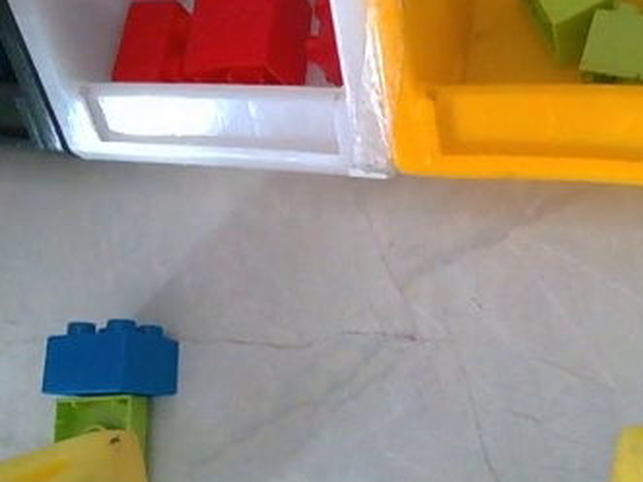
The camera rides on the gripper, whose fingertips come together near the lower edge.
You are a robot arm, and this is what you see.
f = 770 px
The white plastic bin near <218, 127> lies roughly 16.6 cm from the fingertips.
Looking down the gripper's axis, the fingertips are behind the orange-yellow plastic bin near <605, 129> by 11.7 cm.
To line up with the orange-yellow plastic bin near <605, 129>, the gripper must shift right.
